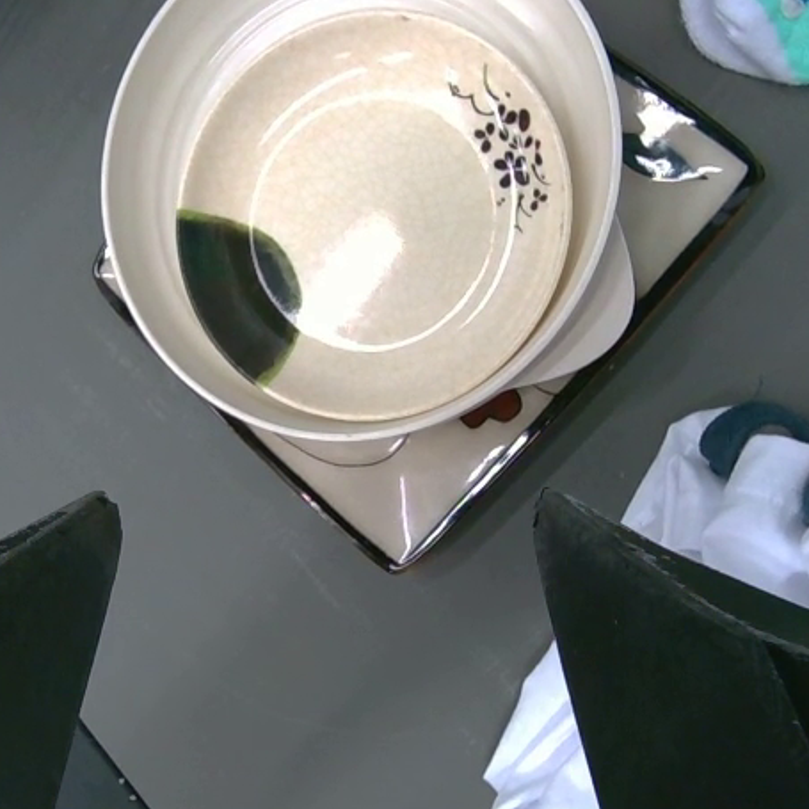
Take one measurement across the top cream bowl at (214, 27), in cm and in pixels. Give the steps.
Physical size: about 19.4 cm
Edge pixels: (104, 211), (614, 211)
Size in pixels = 614 - 104 = 510 px
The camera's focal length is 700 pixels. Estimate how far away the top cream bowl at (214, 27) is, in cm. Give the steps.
Depth = focal length * physical size / size in pixels = 700 * 19.4 / 510 = 26.6 cm
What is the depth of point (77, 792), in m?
0.35
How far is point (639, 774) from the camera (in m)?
0.10
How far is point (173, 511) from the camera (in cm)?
33.9
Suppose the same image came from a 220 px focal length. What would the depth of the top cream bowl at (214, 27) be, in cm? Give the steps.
Depth = focal length * physical size / size in pixels = 220 * 19.4 / 510 = 8.4 cm
